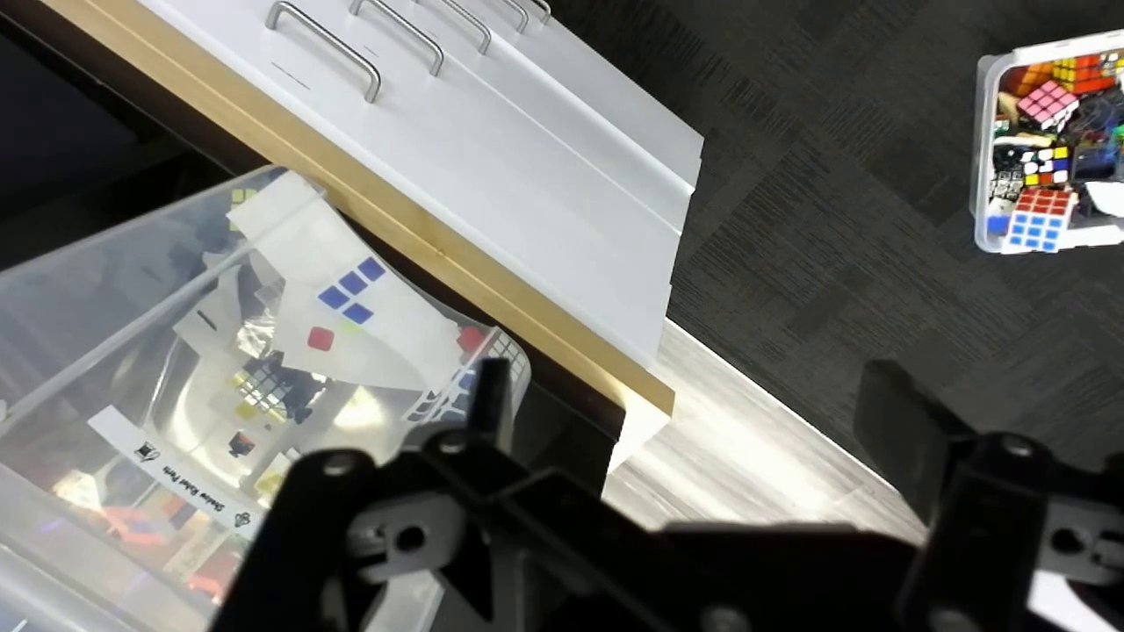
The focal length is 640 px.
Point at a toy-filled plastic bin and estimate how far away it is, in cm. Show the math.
Pixel: (1048, 165)
Edges: (1046, 44), (1046, 252)
Size in the image = 252 - 44 = 208 px
Physical size ≈ 32.5 cm
Distance from the camera = focal length · physical size / size in the image = 640 · 32.5 / 208 = 100.0 cm
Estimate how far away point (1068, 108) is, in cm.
100.6
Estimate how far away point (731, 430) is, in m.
1.612
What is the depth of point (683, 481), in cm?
174.5
